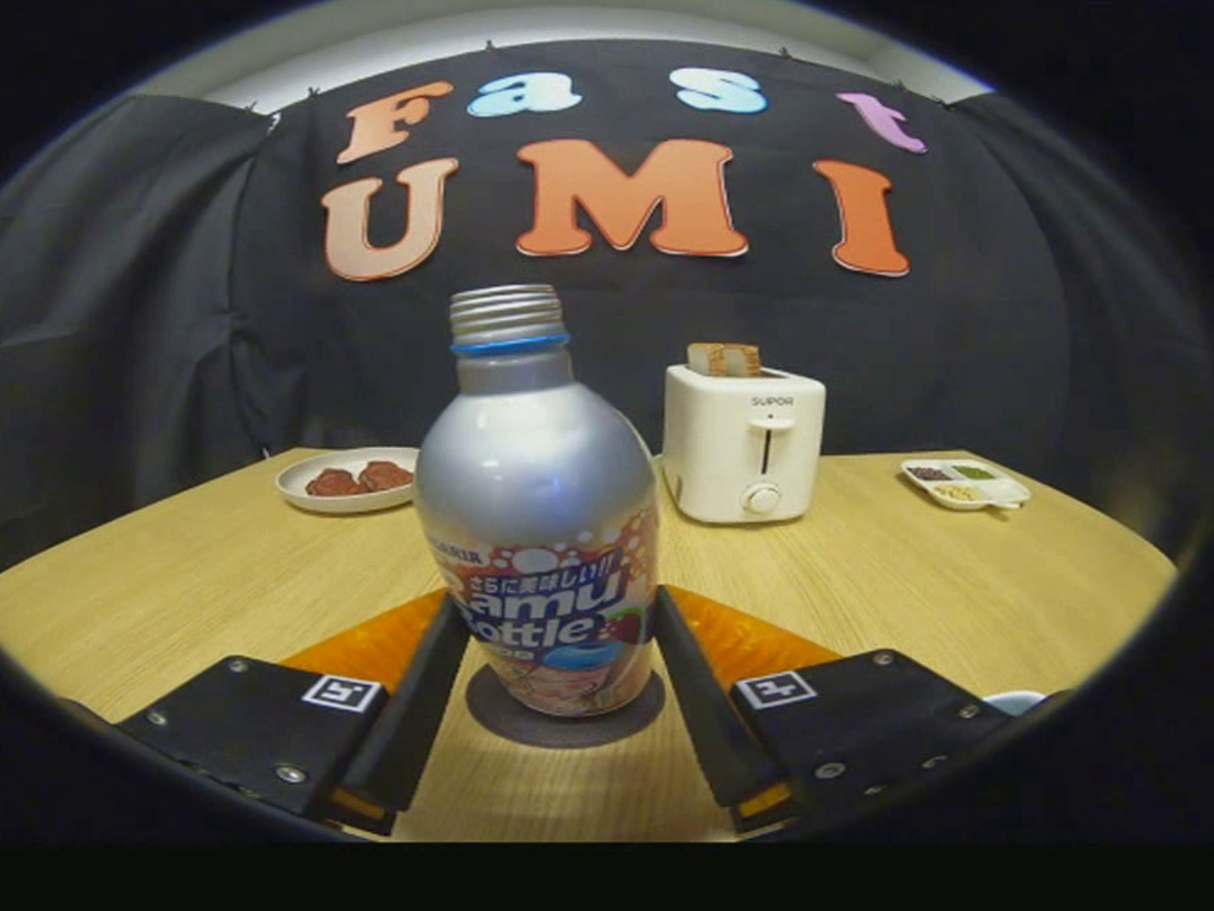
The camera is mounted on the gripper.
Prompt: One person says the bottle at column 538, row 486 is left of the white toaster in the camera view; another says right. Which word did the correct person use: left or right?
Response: left

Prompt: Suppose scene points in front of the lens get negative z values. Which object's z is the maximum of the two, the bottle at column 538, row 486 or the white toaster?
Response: the bottle

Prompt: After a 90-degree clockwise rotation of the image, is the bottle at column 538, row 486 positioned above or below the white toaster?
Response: above

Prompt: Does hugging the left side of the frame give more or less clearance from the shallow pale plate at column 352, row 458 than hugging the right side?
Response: less

